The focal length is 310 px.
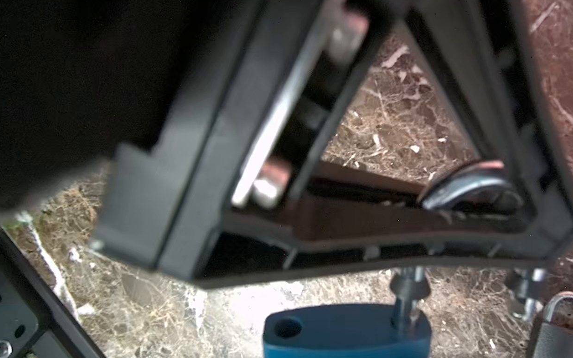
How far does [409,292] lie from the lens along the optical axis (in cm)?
7.3

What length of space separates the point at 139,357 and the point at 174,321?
0.127 feet

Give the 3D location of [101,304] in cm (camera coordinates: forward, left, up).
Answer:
(27.0, 14.2, -9.4)

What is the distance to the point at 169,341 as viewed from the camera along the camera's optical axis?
0.252 m

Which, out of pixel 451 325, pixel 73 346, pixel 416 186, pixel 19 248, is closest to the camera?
pixel 416 186

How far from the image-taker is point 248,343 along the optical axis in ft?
0.770

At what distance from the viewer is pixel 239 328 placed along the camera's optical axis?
23.8cm

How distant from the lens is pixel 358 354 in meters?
0.072

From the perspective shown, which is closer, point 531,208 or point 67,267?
point 531,208

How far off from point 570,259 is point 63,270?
1.259ft

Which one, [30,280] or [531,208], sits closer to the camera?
[531,208]

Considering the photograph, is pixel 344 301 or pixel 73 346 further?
pixel 73 346

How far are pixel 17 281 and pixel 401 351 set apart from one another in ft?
1.051

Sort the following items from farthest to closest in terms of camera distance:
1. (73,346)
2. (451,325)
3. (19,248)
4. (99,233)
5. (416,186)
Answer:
(19,248)
(73,346)
(451,325)
(416,186)
(99,233)

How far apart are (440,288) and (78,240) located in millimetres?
285

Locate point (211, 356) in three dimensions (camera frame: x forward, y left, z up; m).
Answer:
(0.241, 0.054, -0.126)

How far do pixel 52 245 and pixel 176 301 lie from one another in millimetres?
114

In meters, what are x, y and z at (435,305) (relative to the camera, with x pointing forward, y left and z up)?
(0.202, -0.106, -0.084)

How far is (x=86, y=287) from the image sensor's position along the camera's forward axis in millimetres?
275

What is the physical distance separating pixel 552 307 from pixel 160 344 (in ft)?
0.937

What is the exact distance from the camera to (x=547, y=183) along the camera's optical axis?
0.054 m

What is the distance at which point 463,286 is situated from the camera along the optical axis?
0.198 m

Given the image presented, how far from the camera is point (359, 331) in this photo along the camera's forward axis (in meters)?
0.077
